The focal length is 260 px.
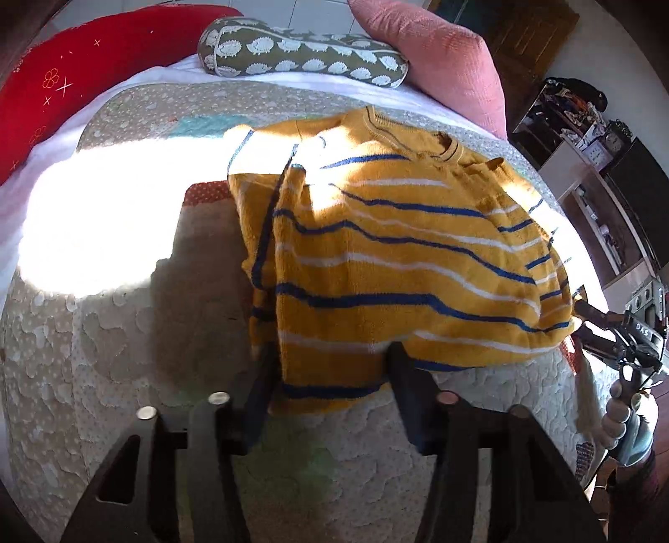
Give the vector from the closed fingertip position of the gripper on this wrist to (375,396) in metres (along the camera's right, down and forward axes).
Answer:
(0.025, 0.032, 0.006)

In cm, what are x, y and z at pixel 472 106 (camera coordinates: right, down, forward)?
(30.6, -38.4, 40.4)

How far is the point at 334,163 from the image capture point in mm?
172

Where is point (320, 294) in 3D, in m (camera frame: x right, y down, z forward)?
(-0.005, 0.006, 0.114)

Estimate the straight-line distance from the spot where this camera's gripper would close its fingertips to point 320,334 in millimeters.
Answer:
25

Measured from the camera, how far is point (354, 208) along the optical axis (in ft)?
0.46

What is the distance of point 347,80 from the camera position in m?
0.37

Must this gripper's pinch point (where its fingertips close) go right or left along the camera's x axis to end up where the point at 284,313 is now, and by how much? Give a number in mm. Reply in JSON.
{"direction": "left", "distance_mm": 20}

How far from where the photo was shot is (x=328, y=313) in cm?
11.1

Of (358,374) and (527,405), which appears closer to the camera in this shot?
(358,374)

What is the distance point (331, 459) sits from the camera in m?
0.11

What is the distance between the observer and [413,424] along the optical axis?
71mm

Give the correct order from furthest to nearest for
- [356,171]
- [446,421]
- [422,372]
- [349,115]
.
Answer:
[349,115]
[356,171]
[422,372]
[446,421]

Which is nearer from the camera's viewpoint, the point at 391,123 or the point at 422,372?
the point at 422,372

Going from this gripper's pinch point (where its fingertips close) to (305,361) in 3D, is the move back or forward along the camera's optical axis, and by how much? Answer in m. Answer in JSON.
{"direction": "back", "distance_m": 0.026}

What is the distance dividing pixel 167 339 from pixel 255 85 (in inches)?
12.87

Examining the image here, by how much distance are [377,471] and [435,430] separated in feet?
0.26

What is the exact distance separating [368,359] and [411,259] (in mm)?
56

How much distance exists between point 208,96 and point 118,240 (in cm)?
21.7

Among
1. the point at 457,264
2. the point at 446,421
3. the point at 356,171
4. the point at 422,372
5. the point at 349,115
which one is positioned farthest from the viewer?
the point at 349,115

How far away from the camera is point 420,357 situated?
12.5 centimetres

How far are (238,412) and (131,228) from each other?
0.518 ft

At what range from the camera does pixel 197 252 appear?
0.15 metres

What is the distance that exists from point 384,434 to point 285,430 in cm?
5.6

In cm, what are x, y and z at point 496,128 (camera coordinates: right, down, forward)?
(41.7, -38.8, 46.5)

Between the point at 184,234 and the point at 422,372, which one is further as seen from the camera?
the point at 184,234

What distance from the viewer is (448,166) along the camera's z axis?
247mm
